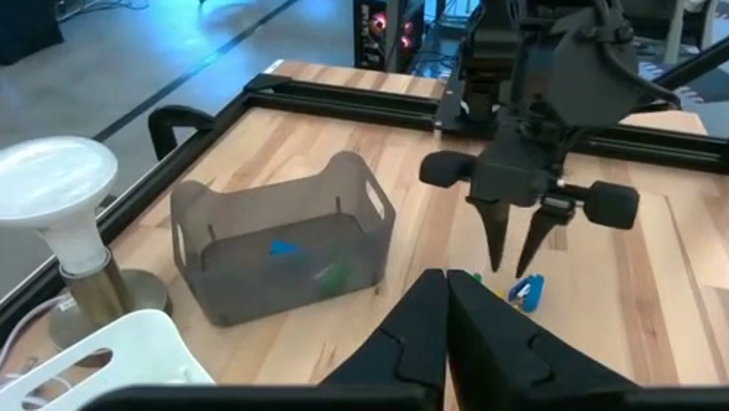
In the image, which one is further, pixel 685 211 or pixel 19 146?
pixel 685 211

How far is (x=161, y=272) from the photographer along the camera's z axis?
0.503 meters

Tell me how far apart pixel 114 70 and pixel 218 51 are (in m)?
0.626

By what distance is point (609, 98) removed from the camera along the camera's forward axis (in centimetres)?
30.0

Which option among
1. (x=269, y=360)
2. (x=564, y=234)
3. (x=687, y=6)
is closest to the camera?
(x=269, y=360)

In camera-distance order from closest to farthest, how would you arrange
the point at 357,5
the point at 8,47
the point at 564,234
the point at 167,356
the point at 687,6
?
the point at 167,356 < the point at 564,234 < the point at 687,6 < the point at 357,5 < the point at 8,47

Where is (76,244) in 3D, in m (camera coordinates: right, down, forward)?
(-0.219, 0.030, 0.378)

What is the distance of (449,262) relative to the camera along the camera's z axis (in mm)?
507

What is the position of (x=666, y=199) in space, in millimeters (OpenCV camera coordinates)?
(396, -8, 586)

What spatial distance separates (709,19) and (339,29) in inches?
93.15

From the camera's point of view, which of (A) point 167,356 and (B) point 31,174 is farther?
(A) point 167,356

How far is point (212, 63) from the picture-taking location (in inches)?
120.74

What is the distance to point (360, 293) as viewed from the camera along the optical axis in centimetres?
47.7

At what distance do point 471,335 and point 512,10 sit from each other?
1.147ft

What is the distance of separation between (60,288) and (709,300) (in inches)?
25.67

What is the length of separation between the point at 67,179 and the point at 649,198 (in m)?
0.626

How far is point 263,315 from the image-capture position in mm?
456

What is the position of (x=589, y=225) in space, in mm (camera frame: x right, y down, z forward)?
(271, 25, 548)

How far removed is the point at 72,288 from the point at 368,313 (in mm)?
250

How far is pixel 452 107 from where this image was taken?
72.6 cm

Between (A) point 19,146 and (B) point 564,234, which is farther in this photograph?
(B) point 564,234

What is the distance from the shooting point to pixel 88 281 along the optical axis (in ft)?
1.309

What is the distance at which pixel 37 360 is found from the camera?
1.387 ft
